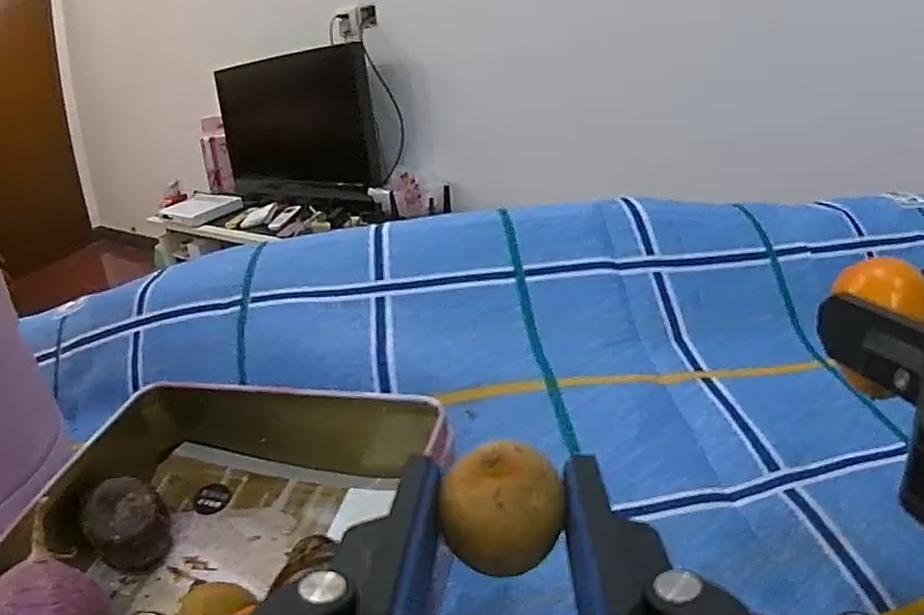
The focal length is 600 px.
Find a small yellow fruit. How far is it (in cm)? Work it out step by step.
Pixel: (504, 504)
Opposite edges: (455, 555), (549, 462)
Span in pixels = √((549 - 455)² + (555 - 462)²) = 132 px
True span ≈ 2.5 cm
Distance from the camera = focal length · true span / span in pixels = 600 · 2.5 / 132 = 11.4 cm
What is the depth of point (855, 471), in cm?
21.8
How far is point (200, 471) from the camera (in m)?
0.24
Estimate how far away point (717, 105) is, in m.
1.20
